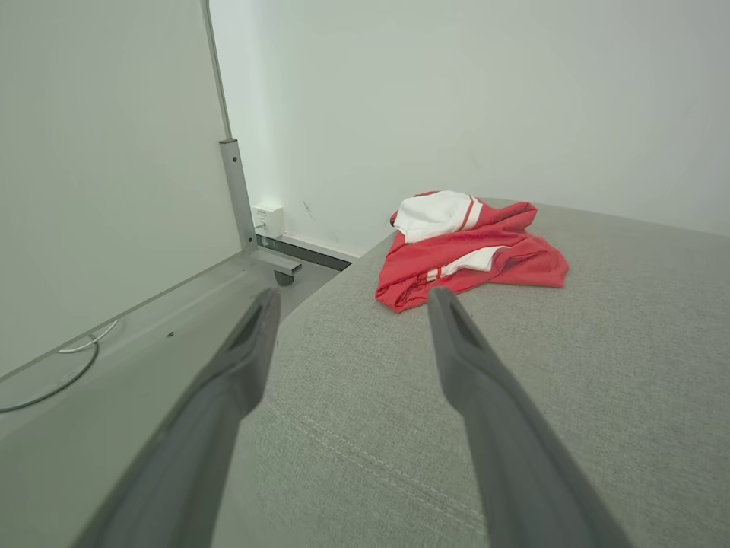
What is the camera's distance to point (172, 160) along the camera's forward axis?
30.84 inches

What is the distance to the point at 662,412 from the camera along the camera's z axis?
0.239 m

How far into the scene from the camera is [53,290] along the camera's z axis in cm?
66.2

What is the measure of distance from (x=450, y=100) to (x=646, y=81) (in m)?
0.306

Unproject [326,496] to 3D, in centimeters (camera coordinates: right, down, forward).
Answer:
(-2.4, 13.8, 23.0)

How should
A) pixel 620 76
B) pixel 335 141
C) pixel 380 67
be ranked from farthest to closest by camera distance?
pixel 335 141 > pixel 380 67 > pixel 620 76

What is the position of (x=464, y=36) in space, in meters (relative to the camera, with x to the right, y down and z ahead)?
(0.178, -0.420, 0.645)

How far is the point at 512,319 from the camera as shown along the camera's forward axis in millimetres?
317

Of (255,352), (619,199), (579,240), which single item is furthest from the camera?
(619,199)

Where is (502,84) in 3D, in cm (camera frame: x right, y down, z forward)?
(24.2, -33.5, 64.8)

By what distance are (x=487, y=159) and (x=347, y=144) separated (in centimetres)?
32.2

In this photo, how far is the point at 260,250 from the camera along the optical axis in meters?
1.147

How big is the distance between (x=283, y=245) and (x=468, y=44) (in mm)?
708

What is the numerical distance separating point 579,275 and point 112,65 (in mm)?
820

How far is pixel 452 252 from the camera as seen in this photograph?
1.221 ft

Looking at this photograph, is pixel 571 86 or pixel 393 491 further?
pixel 571 86

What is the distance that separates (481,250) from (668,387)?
0.176 m

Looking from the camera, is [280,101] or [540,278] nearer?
[540,278]

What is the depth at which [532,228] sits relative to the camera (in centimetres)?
45.7

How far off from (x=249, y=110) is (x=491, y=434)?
102.1cm

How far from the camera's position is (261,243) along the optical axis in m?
1.133

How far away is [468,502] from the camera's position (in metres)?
0.216

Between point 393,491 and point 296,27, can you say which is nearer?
point 393,491
